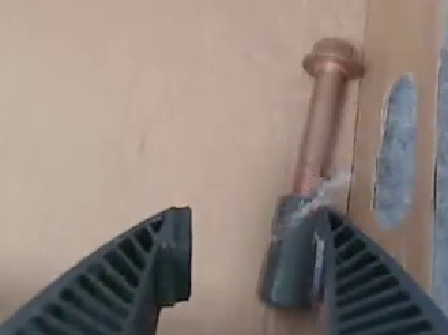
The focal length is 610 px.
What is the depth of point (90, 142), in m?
0.210
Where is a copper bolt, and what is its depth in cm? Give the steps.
Position in the image: (331, 61)
Opposite edges: (324, 178), (335, 38)
Size in pixels = sqrt((335 - 324)^2 + (178 - 38)^2) = 140 px
Real size: about 5.4 cm
Depth = focal length * real size / size in pixels = 610 * 5.4 / 140 = 23.5 cm
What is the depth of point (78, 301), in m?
0.100
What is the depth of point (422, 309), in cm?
9.7
